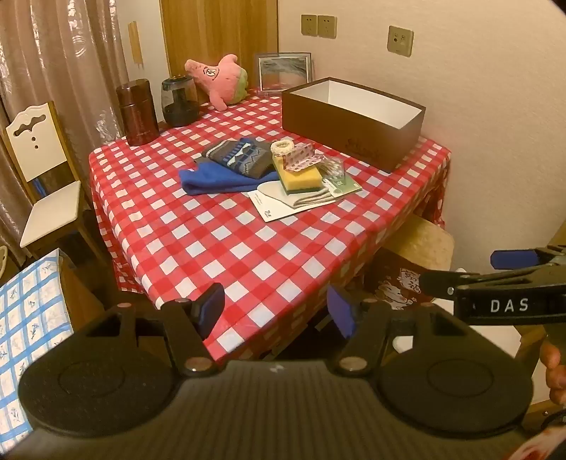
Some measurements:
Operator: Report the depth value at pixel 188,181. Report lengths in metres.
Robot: roughly 0.327 metres
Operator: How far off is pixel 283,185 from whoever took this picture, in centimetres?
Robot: roughly 33.2 centimetres
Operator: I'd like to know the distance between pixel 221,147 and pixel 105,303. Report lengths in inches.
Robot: roughly 41.5 inches
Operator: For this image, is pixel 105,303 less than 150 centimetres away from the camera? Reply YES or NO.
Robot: YES
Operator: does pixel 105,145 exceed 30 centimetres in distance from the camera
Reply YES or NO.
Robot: YES
